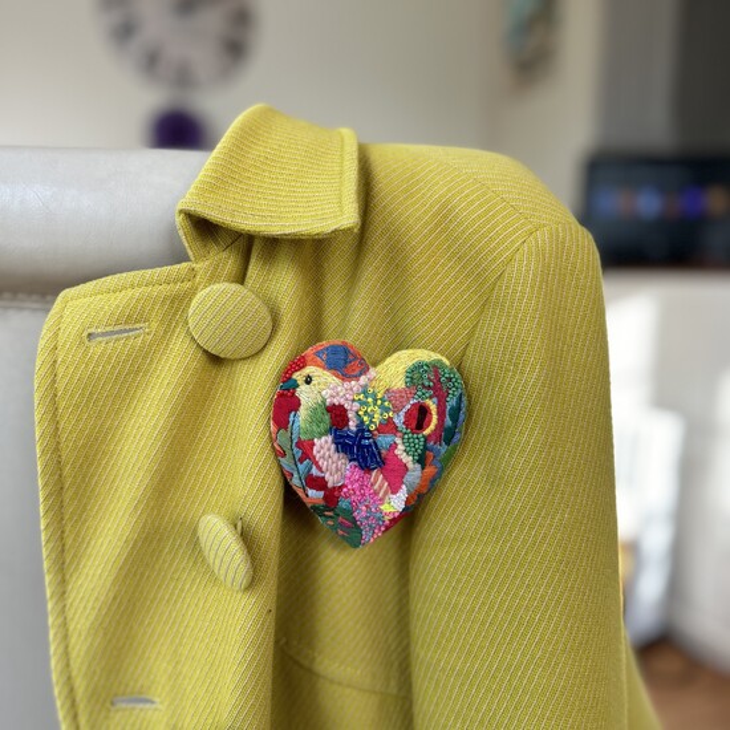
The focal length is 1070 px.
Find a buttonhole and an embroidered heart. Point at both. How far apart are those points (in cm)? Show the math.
Buttonhole: at (114, 332), depth ≈ 41.6 cm
Embroidered heart: at (366, 433), depth ≈ 41.7 cm
Offset across the image ≈ 10.5 cm
Depth offset = 41.7 - 41.6 = 0.1 cm
Total distance = √(offset across the image² + depth offset²) = √(10.5² + 0.1²) = 10.5 cm
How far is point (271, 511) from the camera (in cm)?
42.0
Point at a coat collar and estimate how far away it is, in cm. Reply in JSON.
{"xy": [271, 183], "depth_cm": 42.4}
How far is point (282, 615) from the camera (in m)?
0.464
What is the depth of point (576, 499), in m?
0.418
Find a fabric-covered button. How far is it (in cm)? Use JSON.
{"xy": [230, 320], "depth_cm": 41.3}
